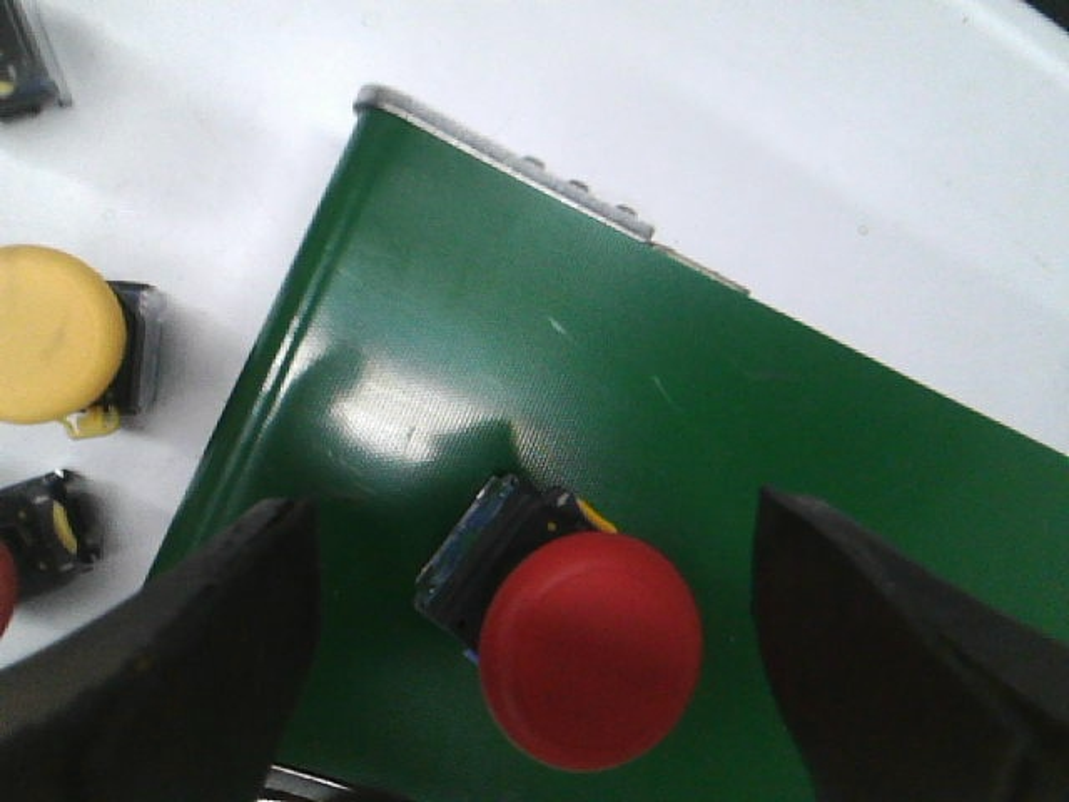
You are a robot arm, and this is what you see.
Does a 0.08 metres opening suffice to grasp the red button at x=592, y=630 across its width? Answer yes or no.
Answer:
Yes
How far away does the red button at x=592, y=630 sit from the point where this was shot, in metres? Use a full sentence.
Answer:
Relative to the camera, the red button at x=592, y=630 sits at a depth of 0.132 metres.
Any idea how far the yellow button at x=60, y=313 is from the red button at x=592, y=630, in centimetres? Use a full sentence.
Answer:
In the real scene, the yellow button at x=60, y=313 and the red button at x=592, y=630 are separated by 13.2 centimetres, point to point.
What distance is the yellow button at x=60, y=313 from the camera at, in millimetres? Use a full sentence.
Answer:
The yellow button at x=60, y=313 has a depth from the camera of 178 millimetres.
